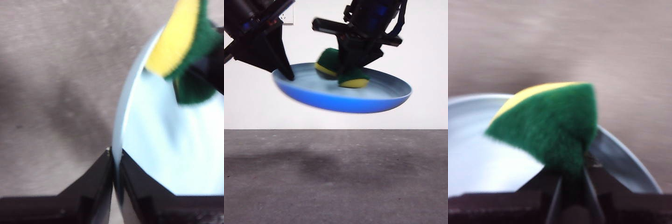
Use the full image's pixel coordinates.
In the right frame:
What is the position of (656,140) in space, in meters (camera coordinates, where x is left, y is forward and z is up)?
(-0.140, 0.298, -0.041)

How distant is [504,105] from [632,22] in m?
0.37

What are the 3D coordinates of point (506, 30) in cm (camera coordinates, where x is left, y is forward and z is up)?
(9.5, 38.5, 14.7)

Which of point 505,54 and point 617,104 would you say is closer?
point 617,104

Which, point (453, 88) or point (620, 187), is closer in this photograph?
point (620, 187)

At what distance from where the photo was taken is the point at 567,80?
34.2cm

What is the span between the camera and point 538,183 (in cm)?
8.7

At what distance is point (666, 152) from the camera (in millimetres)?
290

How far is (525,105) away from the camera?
0.334 feet

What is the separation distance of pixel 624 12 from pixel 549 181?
415mm

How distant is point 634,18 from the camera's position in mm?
402

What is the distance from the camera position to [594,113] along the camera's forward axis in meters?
0.10

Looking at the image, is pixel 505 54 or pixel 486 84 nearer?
pixel 486 84

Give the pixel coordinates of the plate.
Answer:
[465,154]

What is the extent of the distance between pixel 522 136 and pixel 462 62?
303 millimetres

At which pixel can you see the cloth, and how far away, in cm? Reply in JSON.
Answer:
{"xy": [552, 126], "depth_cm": 9.9}

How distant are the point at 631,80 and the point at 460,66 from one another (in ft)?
0.92

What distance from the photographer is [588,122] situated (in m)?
0.10

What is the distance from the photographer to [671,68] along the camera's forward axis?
352 millimetres
